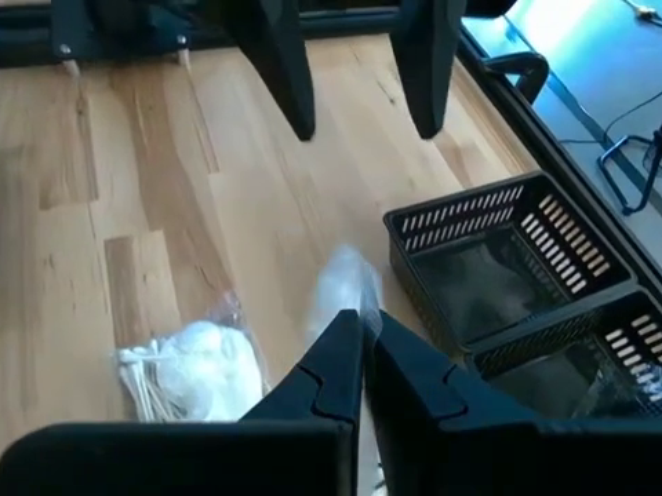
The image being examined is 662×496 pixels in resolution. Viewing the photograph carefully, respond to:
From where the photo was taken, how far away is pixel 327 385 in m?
0.07

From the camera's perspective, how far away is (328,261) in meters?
0.35

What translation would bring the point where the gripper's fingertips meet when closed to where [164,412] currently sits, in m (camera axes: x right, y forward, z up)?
(-0.107, 0.150, -0.078)

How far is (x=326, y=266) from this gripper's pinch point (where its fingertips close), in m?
0.24

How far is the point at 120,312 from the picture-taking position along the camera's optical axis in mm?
307

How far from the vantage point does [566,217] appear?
1.175ft

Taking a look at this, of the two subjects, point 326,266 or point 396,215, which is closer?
point 396,215

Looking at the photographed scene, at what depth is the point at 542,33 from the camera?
7.298ft

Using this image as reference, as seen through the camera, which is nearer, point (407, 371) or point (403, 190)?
point (407, 371)

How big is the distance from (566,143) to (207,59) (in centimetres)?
171.2

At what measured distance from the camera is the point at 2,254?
0.32 m

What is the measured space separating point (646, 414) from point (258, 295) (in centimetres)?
26.1

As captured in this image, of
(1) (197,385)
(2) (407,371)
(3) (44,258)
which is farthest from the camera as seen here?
(3) (44,258)

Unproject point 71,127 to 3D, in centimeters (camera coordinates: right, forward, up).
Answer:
(-23.0, 38.9, 10.7)

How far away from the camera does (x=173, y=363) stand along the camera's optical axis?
0.27 metres

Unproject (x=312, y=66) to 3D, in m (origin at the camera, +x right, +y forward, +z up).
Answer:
(-0.020, 0.481, 0.196)

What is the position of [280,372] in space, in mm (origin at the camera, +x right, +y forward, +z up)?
(-34, 301, -84)

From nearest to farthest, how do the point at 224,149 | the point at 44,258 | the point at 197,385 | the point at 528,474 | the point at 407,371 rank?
the point at 528,474, the point at 407,371, the point at 197,385, the point at 44,258, the point at 224,149

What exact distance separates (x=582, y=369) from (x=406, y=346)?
0.31m

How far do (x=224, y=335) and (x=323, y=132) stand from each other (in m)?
0.23

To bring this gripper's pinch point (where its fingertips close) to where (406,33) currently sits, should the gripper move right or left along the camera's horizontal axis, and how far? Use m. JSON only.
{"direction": "right", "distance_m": 0.021}

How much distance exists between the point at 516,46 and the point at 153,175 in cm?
222.3

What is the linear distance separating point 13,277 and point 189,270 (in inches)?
4.75

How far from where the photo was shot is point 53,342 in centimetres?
28.9

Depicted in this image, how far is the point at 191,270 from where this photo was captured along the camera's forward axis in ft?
1.09

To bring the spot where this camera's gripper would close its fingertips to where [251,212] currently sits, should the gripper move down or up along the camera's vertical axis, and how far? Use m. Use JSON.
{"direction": "up", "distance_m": 0.048}
